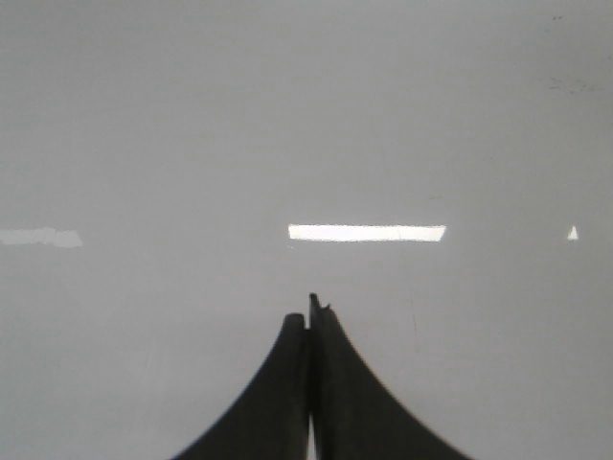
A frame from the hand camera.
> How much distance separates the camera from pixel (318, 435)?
0.092 m.
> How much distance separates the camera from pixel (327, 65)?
0.391 m.
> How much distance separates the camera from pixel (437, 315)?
0.362 m.
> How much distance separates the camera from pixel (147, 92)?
0.396 m.
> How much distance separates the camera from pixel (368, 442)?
0.064 m.
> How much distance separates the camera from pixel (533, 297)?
0.359 m.
